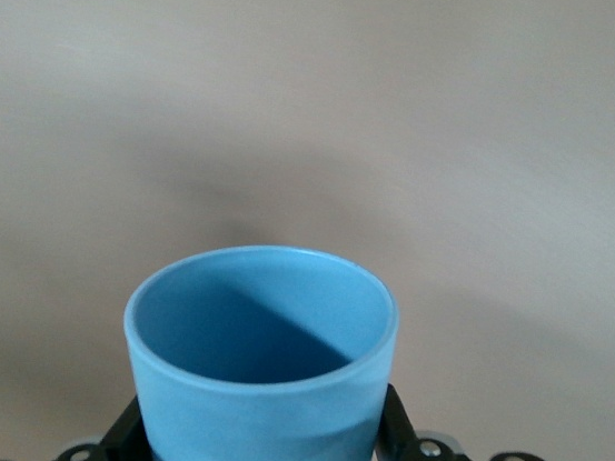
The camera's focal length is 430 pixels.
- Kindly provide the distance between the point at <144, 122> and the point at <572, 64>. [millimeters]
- 274 mm
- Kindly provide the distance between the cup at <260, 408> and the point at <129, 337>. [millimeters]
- 38 mm
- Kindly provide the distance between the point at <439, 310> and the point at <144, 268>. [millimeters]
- 211 mm
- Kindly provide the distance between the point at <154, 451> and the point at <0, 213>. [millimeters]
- 299 mm
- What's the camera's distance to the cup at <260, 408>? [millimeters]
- 94 mm
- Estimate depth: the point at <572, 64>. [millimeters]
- 255 mm
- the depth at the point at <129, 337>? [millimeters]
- 105 mm
